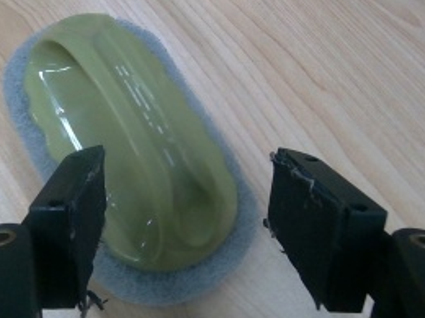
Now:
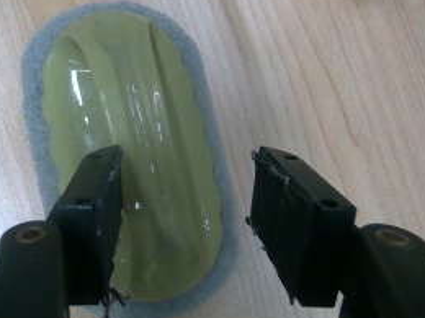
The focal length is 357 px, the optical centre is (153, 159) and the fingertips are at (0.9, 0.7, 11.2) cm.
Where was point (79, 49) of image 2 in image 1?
[56, 46]
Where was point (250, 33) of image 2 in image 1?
[197, 24]
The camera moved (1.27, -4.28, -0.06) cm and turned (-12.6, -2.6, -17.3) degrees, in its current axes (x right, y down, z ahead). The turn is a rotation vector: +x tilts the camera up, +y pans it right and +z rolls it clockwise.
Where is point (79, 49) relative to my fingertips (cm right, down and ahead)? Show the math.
Match in image 1: (56, 46)
Lens distortion: small
Without the rotation = (56, 46) rotated by (12.6, 2.6, 17.3) degrees = (118, -71)
Disparity in y = -71 − 49 = -120 px
Pixels from centre = -71 − 159 = -230 px
Depth = (focal length × move down − pixels from centre × move ahead) ÷ disparity = (357 × (-4.28) − (-230) × (-0.06)) ÷ (-120) = (-1527.96 − 13.8) ÷ (-120) = -1541.76 ÷ (-120) = 12.8 cm
Right of the camera = (x − centre x) × depth ÷ focal length = (79 − 153) × 12.8 ÷ 357 = -2.7 cm
Down from the camera = (y − centre y) × depth ÷ focal length = (49 − 159) × 12.8 ÷ 357 = -3.9 cm
Offset = (right, down, depth) − fingertips = (-2.7, -3.9, 12.8) − (0.9, 0.7, 11.2) = (-3.6, -4.6, 1.6) cm
Between the fingers? no
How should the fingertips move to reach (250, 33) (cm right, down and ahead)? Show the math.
Match in image 1: (197, 24)
Lens distortion: small
Without the rotation = (197, 24) rotated by (12.6, 2.6, 17.3) degrees = (275, -51)
Disparity in y = -51 − 33 = -84 px
Pixels from centre = -51 − 159 = -210 px
Depth = (focal length × move down − pixels from centre × move ahead) ÷ disparity = (357 × (-4.28) − (-210) × (-0.06)) ÷ (-84) = (-1527.96 − 12.6) ÷ (-84) = -1540.56 ÷ (-84) = 18.3 cm
Right of the camera = (x − centre x) × depth ÷ focal length = (250 − 153) × 18.3 ÷ 357 = 5.0 cm
Down from the camera = (y − centre y) × depth ÷ focal length = (33 − 159) × 18.3 ÷ 357 = -6.5 cm
Offset = (right, down, depth) − fingertips = (5.0, -6.5, 18.3) − (0.9, 0.7, 11.2) = (4.1, -7.2, 7.1) cm
Between the fingers? no
